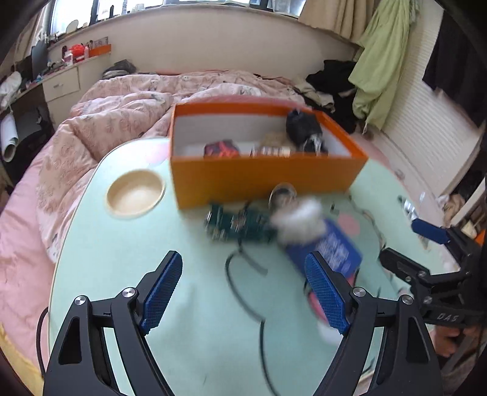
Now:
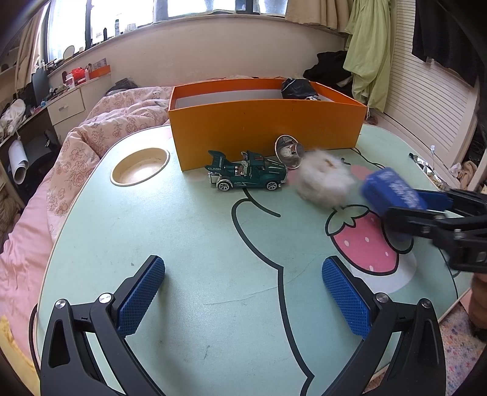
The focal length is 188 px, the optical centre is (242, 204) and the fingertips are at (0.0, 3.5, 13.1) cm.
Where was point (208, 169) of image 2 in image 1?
[206, 219]
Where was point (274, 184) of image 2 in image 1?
[265, 238]
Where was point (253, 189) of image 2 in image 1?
[245, 243]
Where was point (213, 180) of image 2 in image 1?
[210, 229]
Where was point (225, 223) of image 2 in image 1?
[218, 274]
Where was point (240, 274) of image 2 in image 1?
[228, 321]
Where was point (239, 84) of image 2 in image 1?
[243, 109]
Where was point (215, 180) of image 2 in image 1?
[211, 230]
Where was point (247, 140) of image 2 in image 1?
[245, 189]
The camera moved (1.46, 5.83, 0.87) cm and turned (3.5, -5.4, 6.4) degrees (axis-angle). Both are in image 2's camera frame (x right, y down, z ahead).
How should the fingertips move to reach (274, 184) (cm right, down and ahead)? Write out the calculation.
Same point in image 1: (265, 238)
Lens distortion: small
Without the rotation = (265, 238) rotated by (-3.5, 5.4, -6.4) degrees = (288, 247)
Shift in y = 247 - 184 = 63 px
Pixels from centre = 247 - 204 = 43 px
Depth = (focal length × move down - pixels from centre × move ahead) / shift = (188 × 5.83 - 43 × 0.87) / 63 = (1096.04 - 37.41) / 63 = 1058.63 / 63 = 16.8 cm
Right of the camera = (x - centre x) × depth / focal length = (274 - 242) × 16.8 / 188 = 2.9 cm
Down from the camera = (y - centre y) × depth / focal length = (184 - 204) × 16.8 / 188 = -1.8 cm
Offset = (right, down, depth) - fingertips = (2.9, -1.8, 16.8) - (0.0, 3.5, 13.1) = (2.9, -5.3, 3.7) cm
Between the fingers? no
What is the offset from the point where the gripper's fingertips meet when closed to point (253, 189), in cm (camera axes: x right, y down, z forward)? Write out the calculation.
Same point in image 1: (245, 243)
Lens distortion: small
Without the rotation = (245, 243) rotated by (-3.5, 5.4, -6.4) degrees = (268, 254)
Shift in y = 254 - 189 = 65 px
Pixels from centre = 254 - 204 = 50 px
Depth = (focal length × move down - pixels from centre × move ahead) / shift = (188 × 5.83 - 50 × 0.87) / 65 = (1096.04 - 43.5) / 65 = 1052.54 / 65 = 16.2 cm
Right of the camera = (x - centre x) × depth / focal length = (253 - 242) × 16.2 / 188 = 0.9 cm
Down from the camera = (y - centre y) × depth / focal length = (189 - 204) × 16.2 / 188 = -1.3 cm
Offset = (right, down, depth) - fingertips = (0.9, -1.3, 16.2) - (0.0, 3.5, 13.1) = (0.9, -4.8, 3.1) cm
Between the fingers? no
